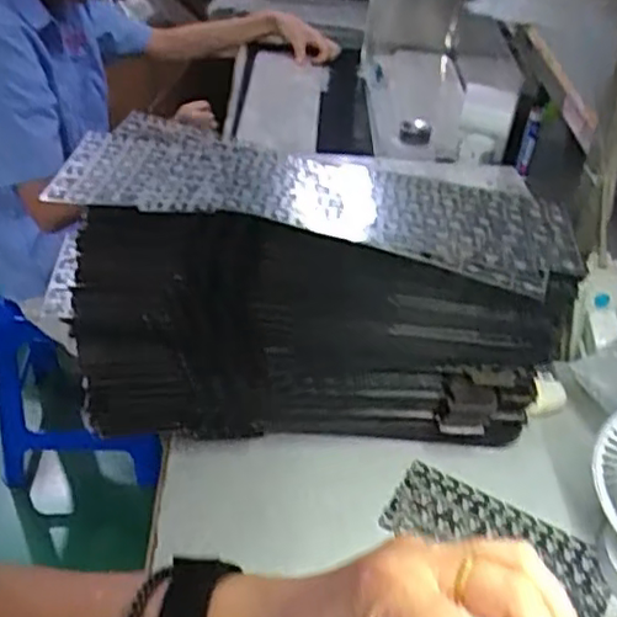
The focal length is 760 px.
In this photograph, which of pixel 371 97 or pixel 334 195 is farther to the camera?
pixel 371 97

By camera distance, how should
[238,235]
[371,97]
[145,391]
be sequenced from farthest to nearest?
[371,97]
[145,391]
[238,235]

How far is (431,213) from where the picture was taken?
59.7 cm

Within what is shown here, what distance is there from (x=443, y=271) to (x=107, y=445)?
3.729 ft

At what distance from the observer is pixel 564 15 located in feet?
3.000

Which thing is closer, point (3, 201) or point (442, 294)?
point (442, 294)

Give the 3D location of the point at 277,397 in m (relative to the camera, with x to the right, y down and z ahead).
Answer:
(-0.026, 0.075, 0.647)

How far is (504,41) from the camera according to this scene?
125.7cm

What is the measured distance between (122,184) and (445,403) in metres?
0.327

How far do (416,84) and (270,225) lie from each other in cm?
82.0

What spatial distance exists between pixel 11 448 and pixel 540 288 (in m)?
1.304

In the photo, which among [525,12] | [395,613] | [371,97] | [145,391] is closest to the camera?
[395,613]

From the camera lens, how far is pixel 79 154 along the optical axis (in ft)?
2.085

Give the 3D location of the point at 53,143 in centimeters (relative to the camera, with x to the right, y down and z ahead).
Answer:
(-36.6, -23.7, 108.6)

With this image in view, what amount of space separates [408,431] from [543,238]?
0.211 metres

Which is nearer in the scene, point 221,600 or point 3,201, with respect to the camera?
point 221,600

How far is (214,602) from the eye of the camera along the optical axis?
0.312 m

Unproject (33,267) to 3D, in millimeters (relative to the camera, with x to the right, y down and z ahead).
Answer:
(-432, -64, 1189)

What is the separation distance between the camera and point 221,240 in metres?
0.561

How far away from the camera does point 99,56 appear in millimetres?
1351

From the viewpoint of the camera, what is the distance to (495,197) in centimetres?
63.3

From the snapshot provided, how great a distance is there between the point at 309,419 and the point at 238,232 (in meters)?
0.198

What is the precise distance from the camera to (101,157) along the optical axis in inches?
24.92
